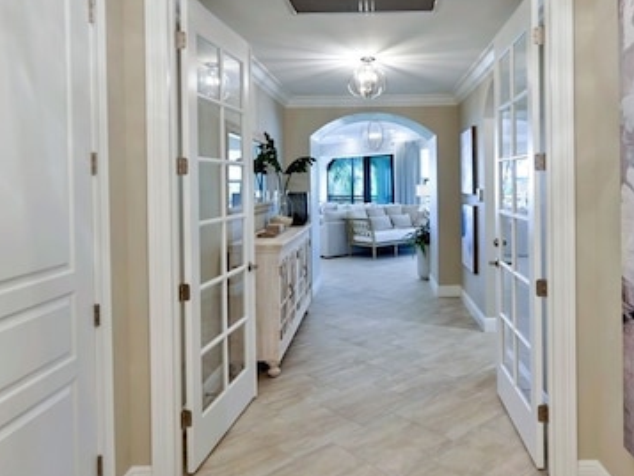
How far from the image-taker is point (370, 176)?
10994 millimetres

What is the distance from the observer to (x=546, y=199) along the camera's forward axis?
1887 millimetres

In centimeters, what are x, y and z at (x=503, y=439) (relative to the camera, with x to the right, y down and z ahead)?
(101, 106, 240)

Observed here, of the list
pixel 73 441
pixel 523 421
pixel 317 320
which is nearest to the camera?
pixel 73 441

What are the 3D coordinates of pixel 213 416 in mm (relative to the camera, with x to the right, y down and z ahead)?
(-493, 890, 2533)

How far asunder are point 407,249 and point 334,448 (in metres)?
6.90

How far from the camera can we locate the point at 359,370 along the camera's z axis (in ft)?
11.4

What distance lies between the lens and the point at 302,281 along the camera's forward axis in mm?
4662

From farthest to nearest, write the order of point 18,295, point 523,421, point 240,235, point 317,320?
1. point 317,320
2. point 240,235
3. point 523,421
4. point 18,295

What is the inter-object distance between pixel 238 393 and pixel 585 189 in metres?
2.20

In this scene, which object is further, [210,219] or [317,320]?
[317,320]

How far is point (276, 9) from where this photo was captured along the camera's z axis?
2.73m

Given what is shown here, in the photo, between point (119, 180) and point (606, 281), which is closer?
point (606, 281)

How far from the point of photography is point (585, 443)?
6.36 ft

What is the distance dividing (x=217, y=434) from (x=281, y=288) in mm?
1238

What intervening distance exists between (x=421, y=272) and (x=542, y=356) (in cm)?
443

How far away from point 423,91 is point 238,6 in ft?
9.36

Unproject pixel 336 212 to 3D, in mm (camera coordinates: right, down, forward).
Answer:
(456, -554, 8907)

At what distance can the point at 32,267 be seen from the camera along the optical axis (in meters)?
1.62

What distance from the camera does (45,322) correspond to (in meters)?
1.70

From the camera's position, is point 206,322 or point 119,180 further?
point 206,322

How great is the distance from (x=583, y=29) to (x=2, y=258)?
89.6 inches

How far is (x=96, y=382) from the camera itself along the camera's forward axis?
199cm
